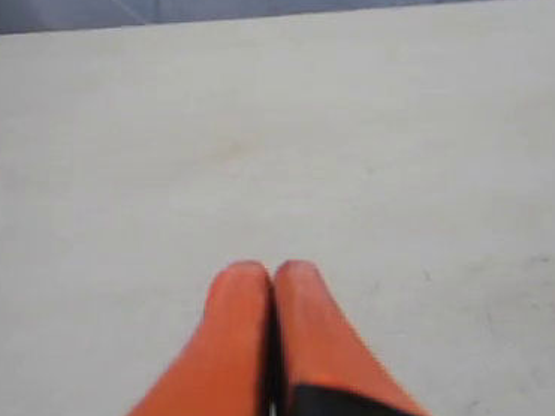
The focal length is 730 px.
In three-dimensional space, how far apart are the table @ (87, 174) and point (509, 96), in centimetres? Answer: 31.4
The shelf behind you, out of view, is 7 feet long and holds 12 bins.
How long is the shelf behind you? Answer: The shelf behind me is 7 feet long.
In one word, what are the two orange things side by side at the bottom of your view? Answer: Fingers
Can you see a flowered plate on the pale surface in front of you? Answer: No, there isn't one.
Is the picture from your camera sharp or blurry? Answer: Blurry and low in detail.
